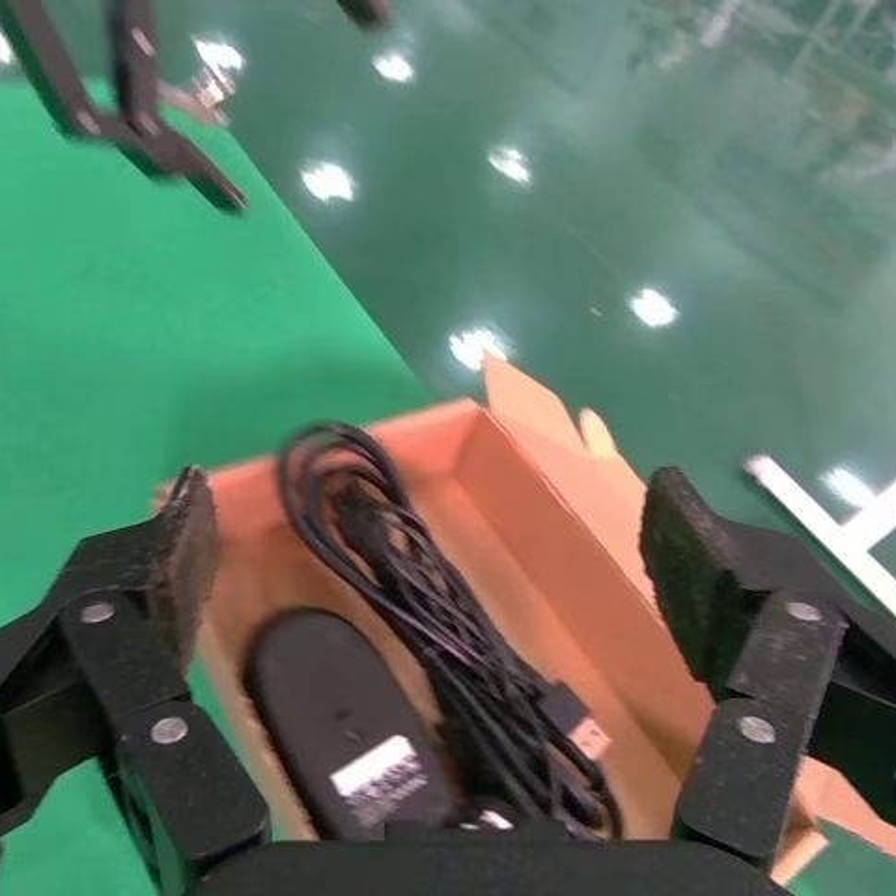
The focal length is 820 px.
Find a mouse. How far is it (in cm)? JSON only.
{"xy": [325, 719], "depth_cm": 34.9}
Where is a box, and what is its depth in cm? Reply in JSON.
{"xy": [568, 540], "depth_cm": 43.6}
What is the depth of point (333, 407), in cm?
51.4
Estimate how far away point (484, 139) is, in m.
2.283
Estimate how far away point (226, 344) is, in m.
0.519
